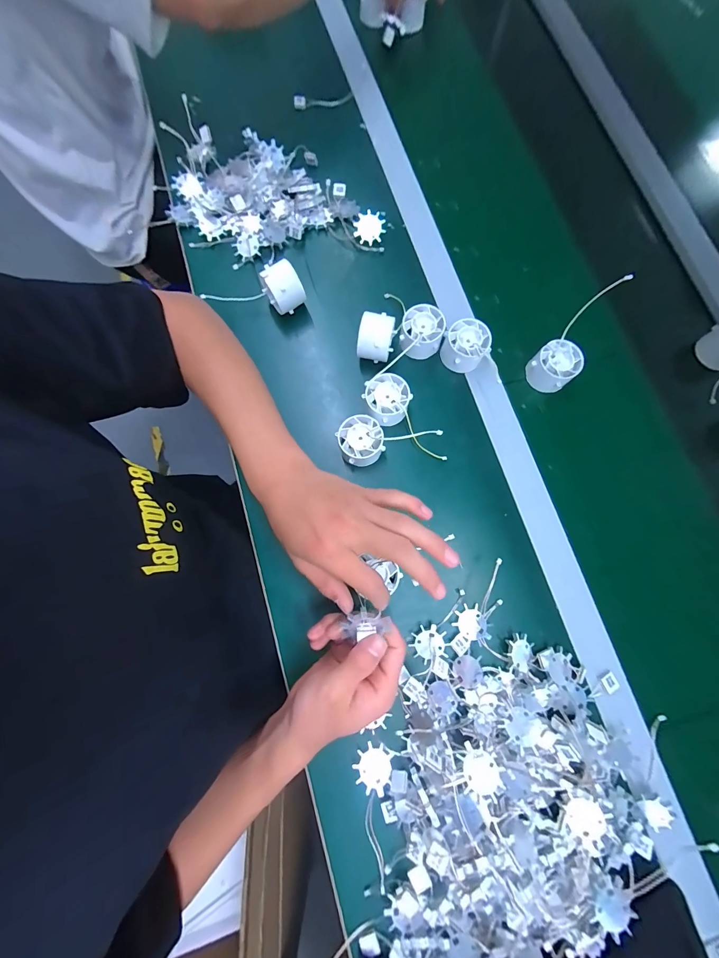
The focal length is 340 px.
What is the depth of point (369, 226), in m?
0.447
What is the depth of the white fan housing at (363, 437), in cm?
38.3
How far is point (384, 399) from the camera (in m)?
0.377
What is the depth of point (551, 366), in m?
0.390
